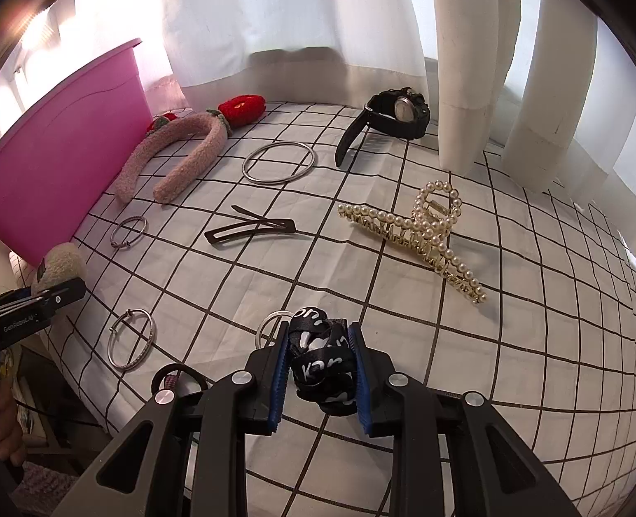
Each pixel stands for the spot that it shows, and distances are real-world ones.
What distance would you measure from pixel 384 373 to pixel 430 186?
12.5cm

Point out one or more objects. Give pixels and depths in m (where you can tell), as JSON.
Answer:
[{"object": "open bangle", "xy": [132, 340]}, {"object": "black watch", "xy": [396, 111], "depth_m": 0.249}, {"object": "checked cloth", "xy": [441, 342], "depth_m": 0.130}, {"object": "metal ring", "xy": [270, 326]}]

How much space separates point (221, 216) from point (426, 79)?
0.253 m

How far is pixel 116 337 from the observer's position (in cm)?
14.1

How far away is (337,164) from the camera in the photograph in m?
0.219

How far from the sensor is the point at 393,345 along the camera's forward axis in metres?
0.132

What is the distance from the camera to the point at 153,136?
269 mm

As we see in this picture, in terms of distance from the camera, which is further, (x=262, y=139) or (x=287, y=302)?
(x=262, y=139)

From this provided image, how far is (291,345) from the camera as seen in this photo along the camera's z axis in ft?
0.321

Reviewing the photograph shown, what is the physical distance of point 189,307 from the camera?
15.3 centimetres

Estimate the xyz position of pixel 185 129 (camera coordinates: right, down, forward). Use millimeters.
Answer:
(-186, -184, 288)

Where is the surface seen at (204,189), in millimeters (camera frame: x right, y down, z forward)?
(-110, -68, 223)

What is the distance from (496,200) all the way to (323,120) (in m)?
0.218

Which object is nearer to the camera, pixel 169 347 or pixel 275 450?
pixel 275 450

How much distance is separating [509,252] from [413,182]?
103 mm

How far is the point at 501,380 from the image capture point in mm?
111

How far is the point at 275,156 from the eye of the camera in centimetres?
24.2

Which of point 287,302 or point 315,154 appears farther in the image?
point 315,154
